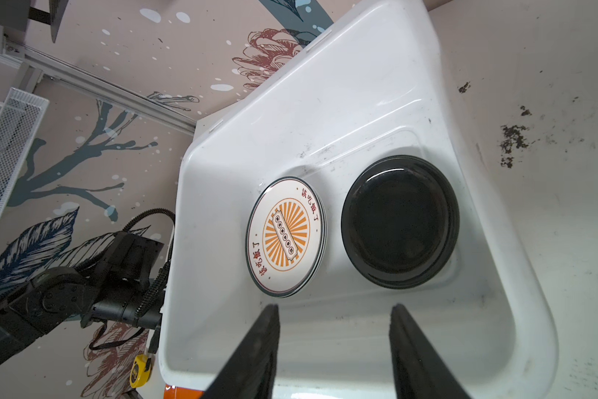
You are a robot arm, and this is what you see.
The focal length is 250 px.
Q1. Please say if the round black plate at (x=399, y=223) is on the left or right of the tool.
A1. Right

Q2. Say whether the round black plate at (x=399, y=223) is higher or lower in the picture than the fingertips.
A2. Higher

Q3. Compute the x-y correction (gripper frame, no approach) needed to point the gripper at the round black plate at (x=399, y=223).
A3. Right by 8.5 cm, down by 10.2 cm

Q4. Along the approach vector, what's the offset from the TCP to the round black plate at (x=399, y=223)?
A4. 18.7 cm

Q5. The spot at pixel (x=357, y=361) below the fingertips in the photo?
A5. Yes

